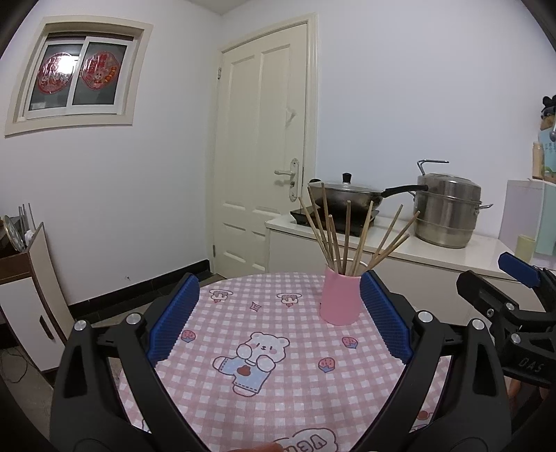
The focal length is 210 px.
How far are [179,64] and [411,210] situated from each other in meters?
1.890

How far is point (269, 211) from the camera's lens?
1.410m

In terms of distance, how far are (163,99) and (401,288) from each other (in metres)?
1.777

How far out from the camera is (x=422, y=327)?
0.198 ft

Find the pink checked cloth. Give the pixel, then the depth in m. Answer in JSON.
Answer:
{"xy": [278, 382], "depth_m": 0.228}

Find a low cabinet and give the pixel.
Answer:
[31, 296]

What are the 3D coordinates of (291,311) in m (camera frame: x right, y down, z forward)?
(0.024, 0.191, 0.396)

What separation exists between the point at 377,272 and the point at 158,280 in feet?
5.219

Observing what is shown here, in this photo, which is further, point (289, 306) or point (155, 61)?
point (155, 61)

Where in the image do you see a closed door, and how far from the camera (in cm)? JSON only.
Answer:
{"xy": [264, 166], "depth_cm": 137.5}

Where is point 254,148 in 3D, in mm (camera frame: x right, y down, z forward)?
(-170, -448, 1401)

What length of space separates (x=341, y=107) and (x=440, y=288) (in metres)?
0.972

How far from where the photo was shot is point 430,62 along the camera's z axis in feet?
2.227

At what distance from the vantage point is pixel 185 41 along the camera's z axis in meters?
1.212

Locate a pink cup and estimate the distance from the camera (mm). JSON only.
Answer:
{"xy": [338, 299], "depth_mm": 341}

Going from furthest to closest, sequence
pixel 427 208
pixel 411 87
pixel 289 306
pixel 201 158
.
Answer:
pixel 201 158 > pixel 411 87 > pixel 427 208 > pixel 289 306

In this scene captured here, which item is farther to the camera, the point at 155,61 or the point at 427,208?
the point at 155,61

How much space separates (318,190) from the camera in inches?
31.24

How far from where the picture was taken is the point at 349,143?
103.9cm

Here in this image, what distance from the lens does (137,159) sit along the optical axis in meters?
1.221

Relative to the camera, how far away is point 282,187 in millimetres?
1320
